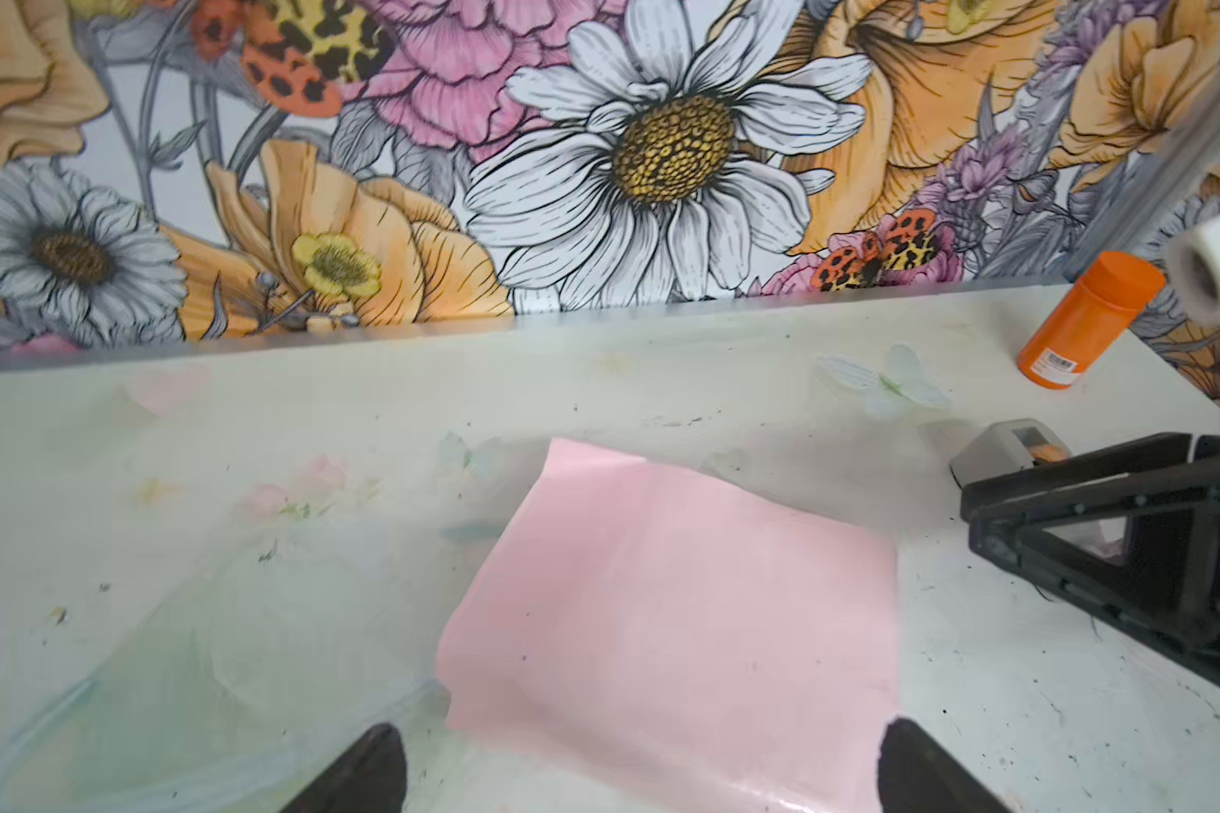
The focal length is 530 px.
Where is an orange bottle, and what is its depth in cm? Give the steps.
Position in the image: (1112, 292)
Opposite edges: (1064, 298), (1113, 342)
Apparent size = sqrt((1113 - 1064)**2 + (342 - 298)**2) = 66 px
True size ~ 5.4 cm
Depth = focal length * true size / apparent size = 530 * 5.4 / 66 = 43.4 cm
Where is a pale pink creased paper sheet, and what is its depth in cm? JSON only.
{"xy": [667, 642], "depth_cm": 23.7}
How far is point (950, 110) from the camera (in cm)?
47.9
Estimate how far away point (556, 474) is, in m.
0.30
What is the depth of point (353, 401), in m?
0.41
